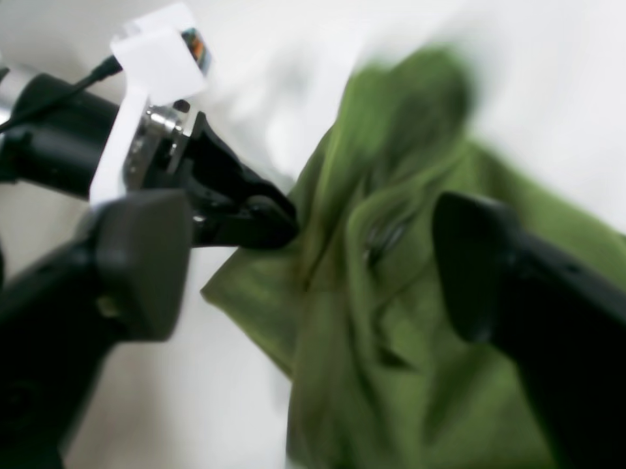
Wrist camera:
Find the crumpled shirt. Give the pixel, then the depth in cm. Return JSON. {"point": [385, 326], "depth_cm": 21}
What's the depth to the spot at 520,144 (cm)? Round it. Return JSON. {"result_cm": 23}
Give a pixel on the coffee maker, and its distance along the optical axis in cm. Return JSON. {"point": null, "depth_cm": null}
